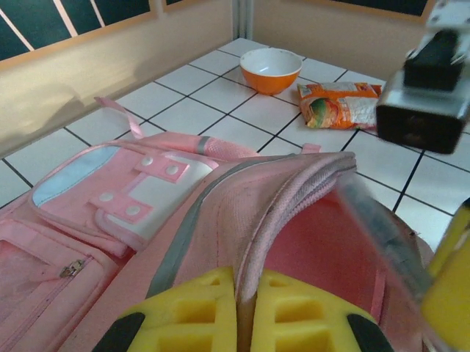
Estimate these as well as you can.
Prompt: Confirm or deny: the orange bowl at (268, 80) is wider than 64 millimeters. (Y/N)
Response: Y.

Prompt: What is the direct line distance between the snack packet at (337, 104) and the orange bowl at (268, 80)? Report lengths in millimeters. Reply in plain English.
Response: The snack packet at (337, 104) and the orange bowl at (268, 80) are 124 millimeters apart.

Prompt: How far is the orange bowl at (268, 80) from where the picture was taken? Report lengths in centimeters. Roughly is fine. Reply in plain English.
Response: From the viewpoint of this photo, the orange bowl at (268, 80) is 51 centimeters away.

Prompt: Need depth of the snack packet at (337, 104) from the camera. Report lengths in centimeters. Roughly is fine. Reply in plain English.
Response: From the viewpoint of this photo, the snack packet at (337, 104) is 48 centimeters away.

